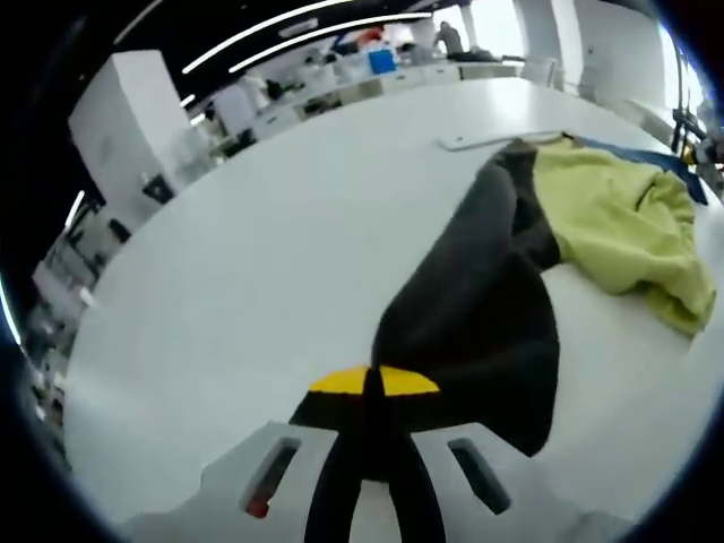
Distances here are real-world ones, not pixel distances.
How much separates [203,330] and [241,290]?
61mm

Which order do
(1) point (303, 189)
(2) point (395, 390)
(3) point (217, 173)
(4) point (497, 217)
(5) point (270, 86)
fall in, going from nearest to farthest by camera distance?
(2) point (395, 390), (4) point (497, 217), (1) point (303, 189), (3) point (217, 173), (5) point (270, 86)

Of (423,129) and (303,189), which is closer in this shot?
(303,189)

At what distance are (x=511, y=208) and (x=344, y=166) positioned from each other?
0.779ft

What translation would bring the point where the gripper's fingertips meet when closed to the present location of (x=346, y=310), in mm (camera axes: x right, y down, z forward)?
(-14, -20, 39)

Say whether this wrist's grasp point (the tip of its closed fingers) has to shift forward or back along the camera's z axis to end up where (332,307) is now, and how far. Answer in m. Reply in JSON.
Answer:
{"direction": "forward", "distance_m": 0.044}

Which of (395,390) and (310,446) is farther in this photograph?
(395,390)

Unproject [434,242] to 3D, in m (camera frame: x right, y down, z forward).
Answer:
(0.050, -0.018, 0.181)

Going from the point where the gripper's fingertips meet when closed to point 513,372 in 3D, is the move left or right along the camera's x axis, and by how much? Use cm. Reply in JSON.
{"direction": "right", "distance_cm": 7.4}

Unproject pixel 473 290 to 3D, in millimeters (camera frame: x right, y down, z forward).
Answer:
(61, 14, 133)

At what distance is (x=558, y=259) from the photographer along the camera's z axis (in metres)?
0.136

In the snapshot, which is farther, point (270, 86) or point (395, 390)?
point (270, 86)

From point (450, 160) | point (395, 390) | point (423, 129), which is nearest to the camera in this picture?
point (395, 390)

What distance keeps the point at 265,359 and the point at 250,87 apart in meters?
3.996

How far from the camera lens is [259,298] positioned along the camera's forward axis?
19.6 cm

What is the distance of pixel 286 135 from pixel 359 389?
0.745 meters

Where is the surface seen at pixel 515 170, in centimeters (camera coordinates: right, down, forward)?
(15.2, -10.1, 20.6)

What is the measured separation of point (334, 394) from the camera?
85 millimetres

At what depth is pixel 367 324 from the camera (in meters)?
0.152

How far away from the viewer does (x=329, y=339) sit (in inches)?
5.97

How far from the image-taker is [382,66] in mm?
1569

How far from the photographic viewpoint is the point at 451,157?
0.265 m

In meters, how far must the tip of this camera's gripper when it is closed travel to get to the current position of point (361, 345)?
0.019

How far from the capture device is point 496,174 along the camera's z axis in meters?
0.205

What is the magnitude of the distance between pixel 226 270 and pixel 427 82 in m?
2.223

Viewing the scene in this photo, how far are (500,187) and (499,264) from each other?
9.4cm

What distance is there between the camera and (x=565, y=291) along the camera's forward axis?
4.75 inches
